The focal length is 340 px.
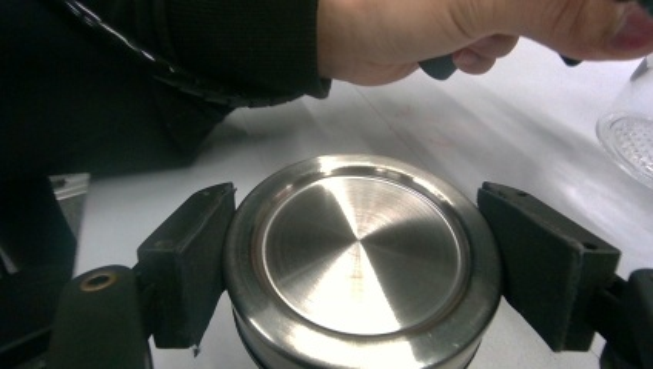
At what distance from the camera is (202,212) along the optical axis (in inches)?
2.97

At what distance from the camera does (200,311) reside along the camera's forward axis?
7.0 centimetres

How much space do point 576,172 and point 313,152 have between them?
6.34 inches

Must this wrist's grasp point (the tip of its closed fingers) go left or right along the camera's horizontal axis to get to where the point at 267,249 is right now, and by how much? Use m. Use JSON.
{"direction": "left", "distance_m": 0.023}

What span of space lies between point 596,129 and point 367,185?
0.223 metres

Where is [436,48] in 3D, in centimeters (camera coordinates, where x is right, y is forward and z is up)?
(4.9, 14.9, 6.1)

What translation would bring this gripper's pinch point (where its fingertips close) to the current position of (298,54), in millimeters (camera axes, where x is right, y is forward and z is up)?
(-22, 47, 68)

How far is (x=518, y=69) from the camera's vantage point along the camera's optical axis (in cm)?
28.4

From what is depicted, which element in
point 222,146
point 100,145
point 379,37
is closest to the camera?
point 379,37

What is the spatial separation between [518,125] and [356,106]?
0.376 feet

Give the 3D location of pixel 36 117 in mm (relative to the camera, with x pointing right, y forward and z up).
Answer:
(-146, 168, 34)

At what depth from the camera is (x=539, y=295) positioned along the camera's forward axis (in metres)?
0.070

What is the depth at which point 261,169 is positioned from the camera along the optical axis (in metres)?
0.210

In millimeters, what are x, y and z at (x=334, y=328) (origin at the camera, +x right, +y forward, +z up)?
(2, 66, -29)

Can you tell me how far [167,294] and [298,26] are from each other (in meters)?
0.132

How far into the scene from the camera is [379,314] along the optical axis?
0.068 m

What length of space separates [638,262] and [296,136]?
19.7cm

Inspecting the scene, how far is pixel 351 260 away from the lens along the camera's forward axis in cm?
7.7

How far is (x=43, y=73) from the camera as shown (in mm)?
157

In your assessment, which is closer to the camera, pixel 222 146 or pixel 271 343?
pixel 271 343

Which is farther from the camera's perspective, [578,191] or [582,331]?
[578,191]

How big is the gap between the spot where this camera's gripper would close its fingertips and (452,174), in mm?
114

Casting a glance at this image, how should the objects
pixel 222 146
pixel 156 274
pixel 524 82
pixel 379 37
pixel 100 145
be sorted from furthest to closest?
pixel 524 82 > pixel 222 146 > pixel 100 145 > pixel 379 37 > pixel 156 274

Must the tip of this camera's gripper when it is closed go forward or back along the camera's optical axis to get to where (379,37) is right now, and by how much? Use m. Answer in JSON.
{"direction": "forward", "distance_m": 0.040}

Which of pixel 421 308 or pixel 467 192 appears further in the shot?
pixel 467 192

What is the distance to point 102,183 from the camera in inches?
8.10

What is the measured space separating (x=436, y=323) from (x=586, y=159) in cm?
20.4
